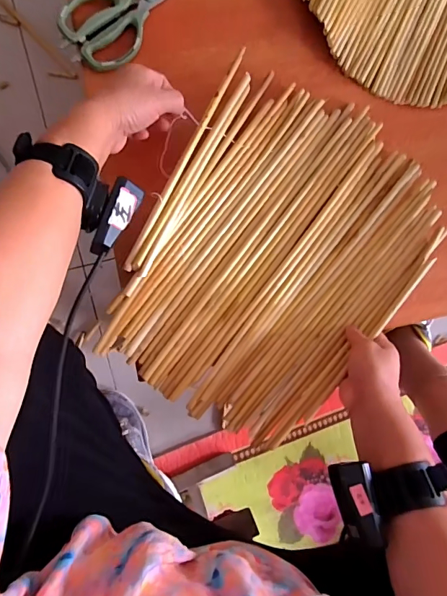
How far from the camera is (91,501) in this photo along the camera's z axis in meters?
0.367

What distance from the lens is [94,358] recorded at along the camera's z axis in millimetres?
697

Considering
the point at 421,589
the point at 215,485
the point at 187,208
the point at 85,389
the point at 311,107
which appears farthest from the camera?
the point at 215,485

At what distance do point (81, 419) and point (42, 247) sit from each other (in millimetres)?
207

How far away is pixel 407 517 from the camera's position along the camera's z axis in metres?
0.361

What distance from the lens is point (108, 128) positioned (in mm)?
357

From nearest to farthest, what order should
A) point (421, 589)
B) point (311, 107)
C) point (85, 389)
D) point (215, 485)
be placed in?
point (421, 589) < point (85, 389) < point (311, 107) < point (215, 485)

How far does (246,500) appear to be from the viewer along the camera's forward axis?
738 millimetres

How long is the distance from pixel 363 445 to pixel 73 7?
24.02 inches

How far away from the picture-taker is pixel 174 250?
49.2 cm

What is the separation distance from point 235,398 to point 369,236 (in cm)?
27.0

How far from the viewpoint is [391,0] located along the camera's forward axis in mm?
563

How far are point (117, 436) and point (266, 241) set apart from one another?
0.963 feet

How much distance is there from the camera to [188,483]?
2.271 feet

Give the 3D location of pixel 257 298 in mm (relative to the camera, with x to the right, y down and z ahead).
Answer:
(42, 0, 508)

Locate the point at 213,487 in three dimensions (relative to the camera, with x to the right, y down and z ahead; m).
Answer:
(-0.019, 0.344, 0.739)

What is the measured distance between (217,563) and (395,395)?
0.233 metres

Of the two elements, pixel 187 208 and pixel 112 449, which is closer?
pixel 112 449

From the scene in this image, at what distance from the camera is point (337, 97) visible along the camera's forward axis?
54.6cm

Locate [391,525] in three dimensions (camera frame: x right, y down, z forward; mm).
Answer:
(148, 202, 370)

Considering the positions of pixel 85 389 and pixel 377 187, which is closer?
pixel 85 389

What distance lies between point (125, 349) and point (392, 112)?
0.484 metres

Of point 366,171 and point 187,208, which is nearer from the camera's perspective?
point 187,208
